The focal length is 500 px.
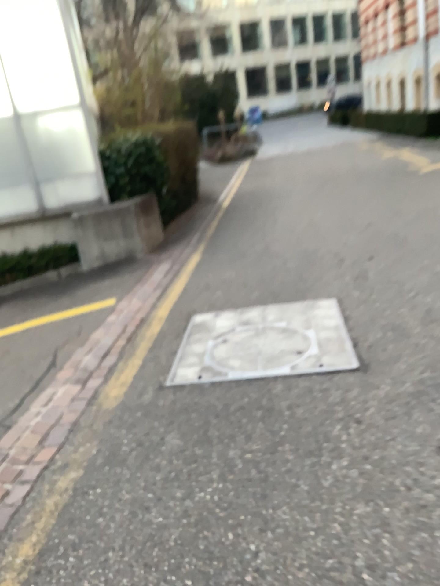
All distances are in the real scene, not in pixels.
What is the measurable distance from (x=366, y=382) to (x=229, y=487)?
96 cm

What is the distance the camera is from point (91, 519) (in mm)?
1927

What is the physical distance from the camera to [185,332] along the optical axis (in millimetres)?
3492

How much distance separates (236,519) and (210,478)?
0.25 meters

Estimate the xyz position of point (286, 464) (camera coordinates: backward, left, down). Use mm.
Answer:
(-2027, -276, 730)

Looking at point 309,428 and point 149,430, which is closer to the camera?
point 309,428

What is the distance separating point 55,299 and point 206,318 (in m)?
1.93

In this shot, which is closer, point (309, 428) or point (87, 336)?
point (309, 428)

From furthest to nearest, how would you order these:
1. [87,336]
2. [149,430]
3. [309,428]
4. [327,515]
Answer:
[87,336] → [149,430] → [309,428] → [327,515]

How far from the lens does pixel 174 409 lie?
2568 mm

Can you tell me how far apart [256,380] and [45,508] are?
1212 millimetres

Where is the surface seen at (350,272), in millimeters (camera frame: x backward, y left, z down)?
(-4184, -1113, -120)

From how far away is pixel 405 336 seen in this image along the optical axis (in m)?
2.91

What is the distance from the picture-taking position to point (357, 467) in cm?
195

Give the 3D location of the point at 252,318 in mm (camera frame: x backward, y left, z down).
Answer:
(-3533, -237, 226)

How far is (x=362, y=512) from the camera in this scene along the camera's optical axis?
5.69 ft

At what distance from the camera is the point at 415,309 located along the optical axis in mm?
3254

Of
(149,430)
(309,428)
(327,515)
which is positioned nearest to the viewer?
(327,515)

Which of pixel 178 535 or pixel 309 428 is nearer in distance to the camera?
pixel 178 535

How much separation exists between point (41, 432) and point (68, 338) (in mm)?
1231

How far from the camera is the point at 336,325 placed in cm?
320

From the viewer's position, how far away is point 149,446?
230 centimetres

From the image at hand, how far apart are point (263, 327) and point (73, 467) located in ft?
5.11
